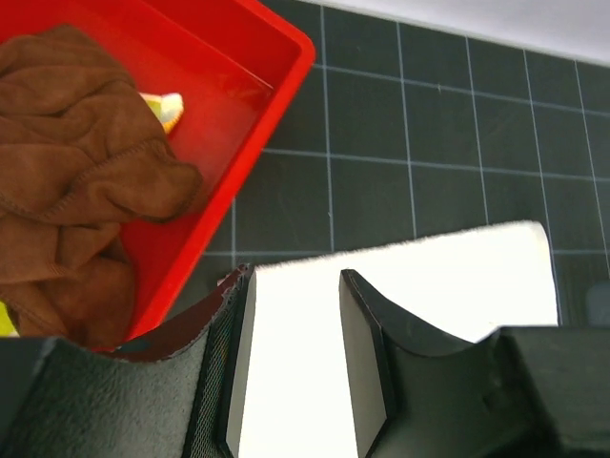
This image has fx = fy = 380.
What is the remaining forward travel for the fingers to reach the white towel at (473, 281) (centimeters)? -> Something like 15.5 cm.
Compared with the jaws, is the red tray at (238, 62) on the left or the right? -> From what I can see, left.
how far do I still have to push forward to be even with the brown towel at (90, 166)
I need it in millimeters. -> Roughly 149 mm ahead of the tips.
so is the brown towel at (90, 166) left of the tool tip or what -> yep
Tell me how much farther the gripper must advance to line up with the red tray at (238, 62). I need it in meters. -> 0.302 m forward.
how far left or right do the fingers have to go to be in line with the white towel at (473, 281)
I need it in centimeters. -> That's 20.5 cm to the right.
